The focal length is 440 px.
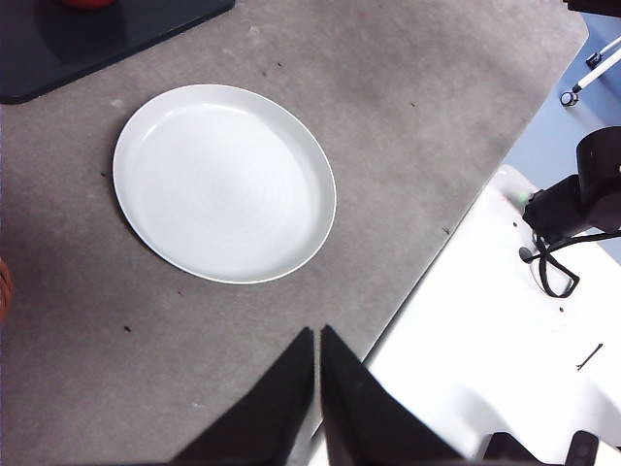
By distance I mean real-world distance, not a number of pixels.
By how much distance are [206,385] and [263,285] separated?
0.088 meters

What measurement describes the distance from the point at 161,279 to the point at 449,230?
0.296 meters

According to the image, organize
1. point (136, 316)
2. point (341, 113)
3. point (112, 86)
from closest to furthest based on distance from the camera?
point (136, 316)
point (112, 86)
point (341, 113)

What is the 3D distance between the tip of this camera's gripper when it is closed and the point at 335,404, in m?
0.033

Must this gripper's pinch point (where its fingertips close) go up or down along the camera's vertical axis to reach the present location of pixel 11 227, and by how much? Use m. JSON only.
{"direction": "up", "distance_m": 0.034}

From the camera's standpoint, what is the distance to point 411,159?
49.3 centimetres

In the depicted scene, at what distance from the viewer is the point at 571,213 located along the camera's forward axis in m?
0.480

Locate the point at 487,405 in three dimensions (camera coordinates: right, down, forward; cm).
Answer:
(15.7, 15.9, 40.9)

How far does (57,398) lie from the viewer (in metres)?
0.281

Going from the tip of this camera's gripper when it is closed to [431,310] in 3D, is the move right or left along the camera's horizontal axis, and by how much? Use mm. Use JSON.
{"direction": "right", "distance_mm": 108}

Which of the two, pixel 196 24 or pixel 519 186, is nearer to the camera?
pixel 196 24

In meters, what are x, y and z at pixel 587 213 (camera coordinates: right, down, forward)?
(0.281, -0.021, 0.461)

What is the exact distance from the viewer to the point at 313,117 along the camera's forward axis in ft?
1.502

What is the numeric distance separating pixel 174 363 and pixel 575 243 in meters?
0.449

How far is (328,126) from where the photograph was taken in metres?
0.461

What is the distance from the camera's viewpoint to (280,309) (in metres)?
0.365

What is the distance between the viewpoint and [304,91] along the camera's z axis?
1.527 feet

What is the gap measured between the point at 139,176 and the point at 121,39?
0.137 m

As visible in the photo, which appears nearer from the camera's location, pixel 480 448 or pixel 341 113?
pixel 480 448

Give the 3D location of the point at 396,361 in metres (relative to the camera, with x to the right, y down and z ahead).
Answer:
(0.069, 0.113, 0.388)

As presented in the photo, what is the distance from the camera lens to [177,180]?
364 mm

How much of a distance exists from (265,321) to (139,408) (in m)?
0.107

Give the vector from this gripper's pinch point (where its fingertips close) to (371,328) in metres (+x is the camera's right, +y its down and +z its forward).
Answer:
(0.046, 0.055, 0.268)

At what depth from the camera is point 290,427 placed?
0.268 ft

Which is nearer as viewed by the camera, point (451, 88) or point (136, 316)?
point (136, 316)

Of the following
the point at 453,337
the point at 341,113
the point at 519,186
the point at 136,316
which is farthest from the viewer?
the point at 519,186

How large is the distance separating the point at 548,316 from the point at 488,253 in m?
0.091
